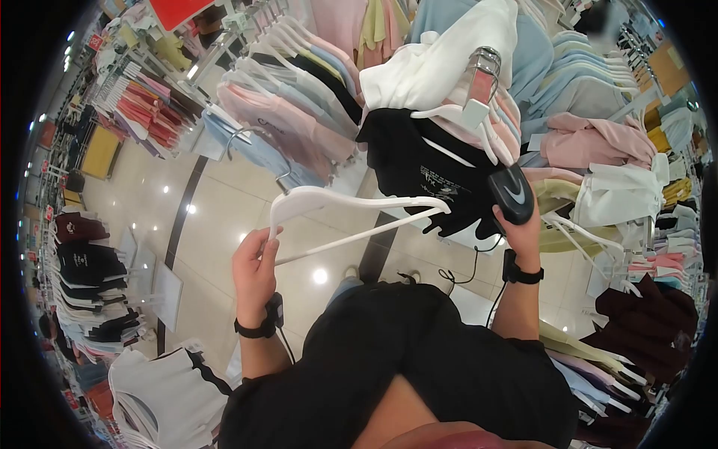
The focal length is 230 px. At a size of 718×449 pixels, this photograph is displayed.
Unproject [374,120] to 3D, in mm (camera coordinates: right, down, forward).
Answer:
(14, -233, 496)

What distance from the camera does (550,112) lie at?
1.637 feet

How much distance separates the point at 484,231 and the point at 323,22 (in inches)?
32.11

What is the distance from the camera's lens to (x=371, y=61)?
2.180ft

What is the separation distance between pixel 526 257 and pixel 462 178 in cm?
24.9

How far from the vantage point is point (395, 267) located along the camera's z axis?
4.817 ft

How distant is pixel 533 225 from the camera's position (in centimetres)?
33.4

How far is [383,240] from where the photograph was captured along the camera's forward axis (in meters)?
1.482

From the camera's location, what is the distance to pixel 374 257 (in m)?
1.487

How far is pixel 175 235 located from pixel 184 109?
115.4 centimetres

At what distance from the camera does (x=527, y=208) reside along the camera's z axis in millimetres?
318

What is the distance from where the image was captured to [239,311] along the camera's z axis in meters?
0.313

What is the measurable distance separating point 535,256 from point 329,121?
0.557 meters

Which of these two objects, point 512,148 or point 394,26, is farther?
point 394,26

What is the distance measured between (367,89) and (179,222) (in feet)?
6.911

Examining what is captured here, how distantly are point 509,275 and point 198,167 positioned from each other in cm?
236.5

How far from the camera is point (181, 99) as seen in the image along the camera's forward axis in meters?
0.969

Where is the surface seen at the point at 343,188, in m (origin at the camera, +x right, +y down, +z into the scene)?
(-0.160, -0.211, 1.464)

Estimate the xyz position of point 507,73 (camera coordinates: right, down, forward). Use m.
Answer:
(0.288, -0.306, 0.339)
